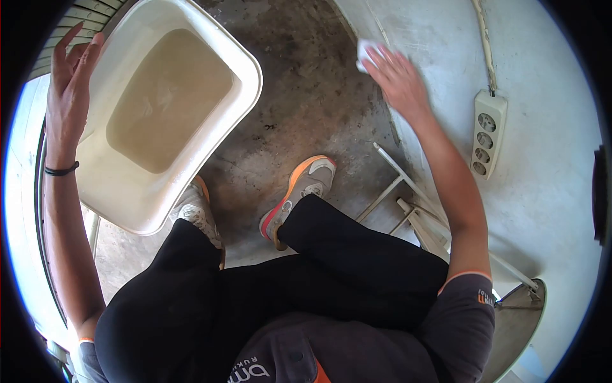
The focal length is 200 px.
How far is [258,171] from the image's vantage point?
0.47 metres

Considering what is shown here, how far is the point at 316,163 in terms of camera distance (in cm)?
46.7

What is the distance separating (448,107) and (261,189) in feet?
1.62

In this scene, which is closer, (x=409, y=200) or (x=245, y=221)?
(x=245, y=221)

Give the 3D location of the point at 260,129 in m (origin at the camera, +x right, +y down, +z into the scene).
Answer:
(-0.102, -0.146, 0.411)

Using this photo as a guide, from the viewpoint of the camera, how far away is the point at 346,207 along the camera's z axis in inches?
28.32

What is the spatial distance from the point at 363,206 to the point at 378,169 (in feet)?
0.55

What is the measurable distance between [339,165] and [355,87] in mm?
234

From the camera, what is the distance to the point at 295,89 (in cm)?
38.8

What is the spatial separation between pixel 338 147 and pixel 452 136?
1.024ft

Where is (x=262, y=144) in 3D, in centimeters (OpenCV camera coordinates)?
(-9.9, -11.7, 43.4)

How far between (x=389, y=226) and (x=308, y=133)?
770 millimetres

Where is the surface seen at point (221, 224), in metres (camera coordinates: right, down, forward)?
(-0.234, 0.080, 0.503)

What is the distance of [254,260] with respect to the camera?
2.137 feet

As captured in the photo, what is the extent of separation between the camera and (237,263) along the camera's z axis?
0.62 meters

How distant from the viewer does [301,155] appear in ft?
1.63

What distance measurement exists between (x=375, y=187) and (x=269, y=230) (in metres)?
0.43

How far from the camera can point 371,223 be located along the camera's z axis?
0.87m

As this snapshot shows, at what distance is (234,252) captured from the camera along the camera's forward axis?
59.1 centimetres
